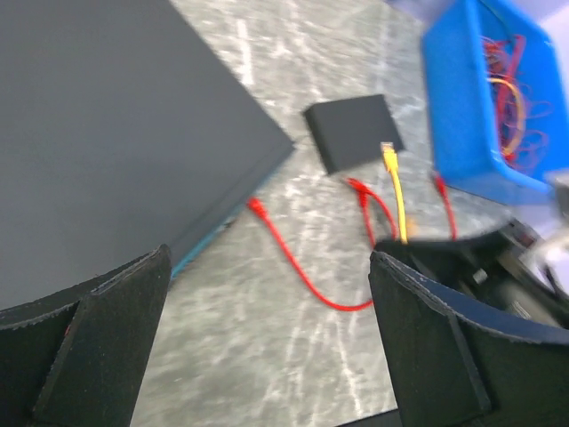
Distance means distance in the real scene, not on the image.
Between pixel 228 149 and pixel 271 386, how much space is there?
0.264 meters

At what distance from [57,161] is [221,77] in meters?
0.192

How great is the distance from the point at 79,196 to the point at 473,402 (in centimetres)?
31.3

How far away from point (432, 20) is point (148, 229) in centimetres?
74.2

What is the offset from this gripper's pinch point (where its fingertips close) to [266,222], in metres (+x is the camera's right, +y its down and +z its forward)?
(-0.014, -0.009, 0.258)

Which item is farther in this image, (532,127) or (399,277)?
(532,127)

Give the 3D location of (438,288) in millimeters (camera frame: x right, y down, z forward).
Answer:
(45, 21, 101)

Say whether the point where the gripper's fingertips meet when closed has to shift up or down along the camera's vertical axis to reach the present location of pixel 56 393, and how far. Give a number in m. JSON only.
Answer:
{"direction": "down", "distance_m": 0.021}

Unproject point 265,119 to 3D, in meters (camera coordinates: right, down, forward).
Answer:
(-0.021, -0.113, 0.409)

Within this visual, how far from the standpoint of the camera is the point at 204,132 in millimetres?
366

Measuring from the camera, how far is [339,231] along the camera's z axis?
0.482 metres

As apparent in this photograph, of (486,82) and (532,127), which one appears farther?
(532,127)

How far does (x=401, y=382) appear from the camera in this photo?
109 mm

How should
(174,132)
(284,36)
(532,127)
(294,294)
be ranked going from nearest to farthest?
(174,132), (294,294), (284,36), (532,127)

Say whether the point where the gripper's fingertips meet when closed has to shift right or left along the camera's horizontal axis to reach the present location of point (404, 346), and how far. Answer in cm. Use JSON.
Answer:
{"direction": "right", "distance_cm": 4.3}

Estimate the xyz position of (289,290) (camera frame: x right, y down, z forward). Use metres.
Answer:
(0.007, 0.090, 0.422)

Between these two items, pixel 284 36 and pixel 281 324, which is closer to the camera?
pixel 281 324

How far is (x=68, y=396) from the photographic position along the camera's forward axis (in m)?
0.080

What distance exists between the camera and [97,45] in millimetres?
329

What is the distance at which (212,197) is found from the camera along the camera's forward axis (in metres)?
0.354

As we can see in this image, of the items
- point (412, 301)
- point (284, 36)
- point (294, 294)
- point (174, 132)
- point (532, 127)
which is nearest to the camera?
point (412, 301)

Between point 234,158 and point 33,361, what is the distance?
321 millimetres

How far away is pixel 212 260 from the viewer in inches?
15.06

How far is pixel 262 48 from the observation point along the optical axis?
1.606 feet

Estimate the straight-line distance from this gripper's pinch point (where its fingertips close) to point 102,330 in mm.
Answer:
71

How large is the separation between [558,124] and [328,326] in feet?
2.102

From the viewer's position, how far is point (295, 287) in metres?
0.427
